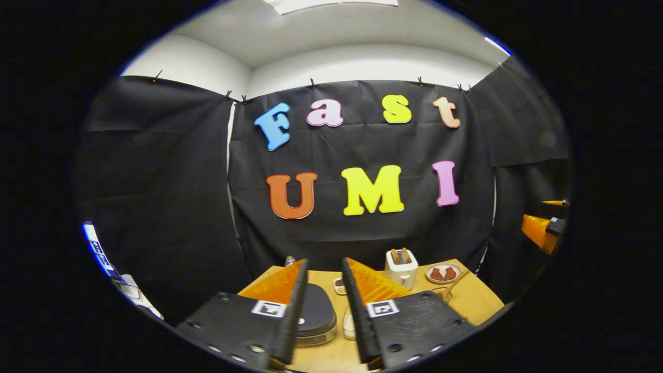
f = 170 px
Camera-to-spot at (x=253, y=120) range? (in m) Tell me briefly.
Roughly 0.975 metres from the viewpoint.
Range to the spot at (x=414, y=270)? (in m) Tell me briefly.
The spot at (x=414, y=270) sits about 0.466 metres away.
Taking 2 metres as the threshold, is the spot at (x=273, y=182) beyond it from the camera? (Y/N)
N
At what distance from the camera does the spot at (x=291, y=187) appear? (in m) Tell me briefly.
0.933 metres from the camera.
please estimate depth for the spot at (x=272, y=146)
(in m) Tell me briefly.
That's 0.957 metres.
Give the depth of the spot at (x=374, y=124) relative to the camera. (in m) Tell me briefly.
It's 0.865 metres away.
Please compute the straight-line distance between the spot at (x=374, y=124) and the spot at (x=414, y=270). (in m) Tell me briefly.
Approximately 0.848 metres.
